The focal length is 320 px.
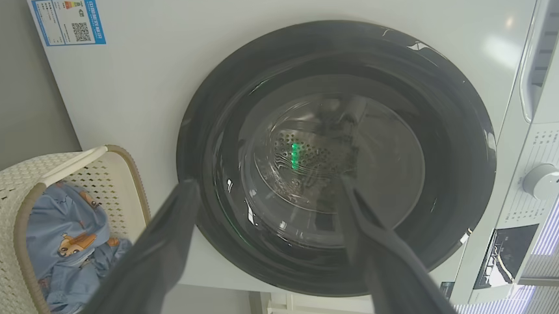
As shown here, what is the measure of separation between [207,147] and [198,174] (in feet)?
0.159

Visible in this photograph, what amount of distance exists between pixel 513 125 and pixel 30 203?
592 millimetres

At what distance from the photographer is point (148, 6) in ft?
1.313

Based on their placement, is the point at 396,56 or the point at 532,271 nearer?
the point at 396,56

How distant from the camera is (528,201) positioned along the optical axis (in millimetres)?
489

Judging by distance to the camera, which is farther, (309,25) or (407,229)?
(407,229)

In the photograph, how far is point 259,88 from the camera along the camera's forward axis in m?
0.422

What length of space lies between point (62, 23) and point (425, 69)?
48.6cm

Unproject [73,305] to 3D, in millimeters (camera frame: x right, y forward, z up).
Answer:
(-292, 466, -211)

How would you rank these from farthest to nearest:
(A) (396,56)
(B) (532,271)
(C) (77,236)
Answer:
1. (B) (532,271)
2. (C) (77,236)
3. (A) (396,56)

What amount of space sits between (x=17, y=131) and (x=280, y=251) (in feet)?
1.465

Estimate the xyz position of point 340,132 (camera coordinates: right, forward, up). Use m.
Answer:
(0.095, 0.503, 0.039)

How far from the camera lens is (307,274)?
58.5 centimetres

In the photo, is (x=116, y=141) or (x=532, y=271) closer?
(x=116, y=141)

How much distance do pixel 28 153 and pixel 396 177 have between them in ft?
1.841

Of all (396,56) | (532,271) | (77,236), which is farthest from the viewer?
(532,271)

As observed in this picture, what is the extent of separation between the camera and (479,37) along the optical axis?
0.370 meters

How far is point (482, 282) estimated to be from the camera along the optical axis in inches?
23.17

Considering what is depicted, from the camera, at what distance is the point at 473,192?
18.02 inches

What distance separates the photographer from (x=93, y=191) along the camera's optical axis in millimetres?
534

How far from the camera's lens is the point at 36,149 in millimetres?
484

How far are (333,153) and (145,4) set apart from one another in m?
0.349

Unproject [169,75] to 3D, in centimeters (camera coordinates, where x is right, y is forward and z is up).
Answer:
(-15.6, 44.7, 11.6)
